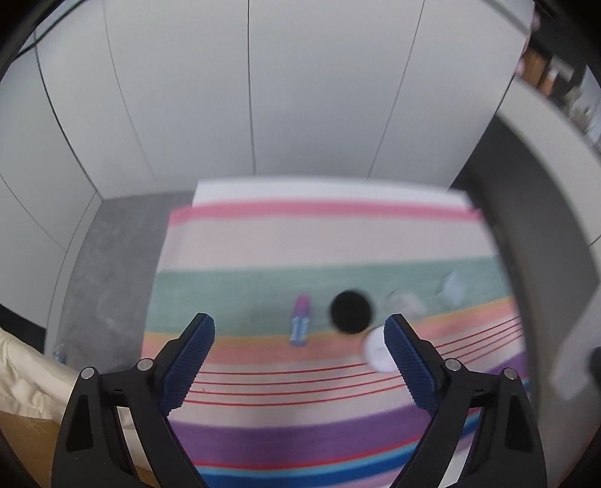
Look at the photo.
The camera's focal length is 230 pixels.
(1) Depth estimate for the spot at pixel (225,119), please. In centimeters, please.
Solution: approximately 65.4 centimeters
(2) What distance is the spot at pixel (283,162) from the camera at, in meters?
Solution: approximately 0.836 meters
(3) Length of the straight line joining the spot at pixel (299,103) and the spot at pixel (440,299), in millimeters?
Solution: approximately 666 millimeters
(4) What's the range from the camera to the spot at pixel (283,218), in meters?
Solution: approximately 0.329 meters
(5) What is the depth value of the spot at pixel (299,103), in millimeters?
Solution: approximately 617 millimeters
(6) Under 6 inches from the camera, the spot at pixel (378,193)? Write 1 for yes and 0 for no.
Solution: 0
